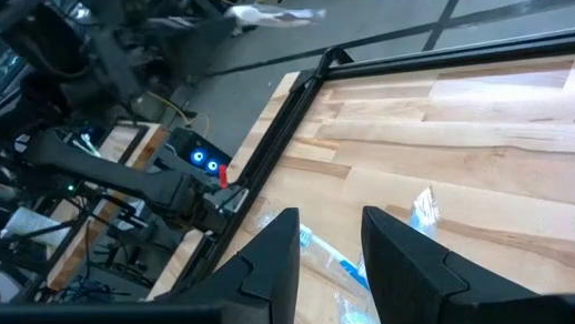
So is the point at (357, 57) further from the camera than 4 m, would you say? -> No
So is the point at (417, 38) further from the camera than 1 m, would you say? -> Yes
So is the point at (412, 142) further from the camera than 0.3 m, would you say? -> Yes
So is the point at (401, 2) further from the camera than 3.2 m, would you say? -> No
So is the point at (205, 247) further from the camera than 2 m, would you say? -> No
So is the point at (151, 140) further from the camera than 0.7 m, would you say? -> Yes
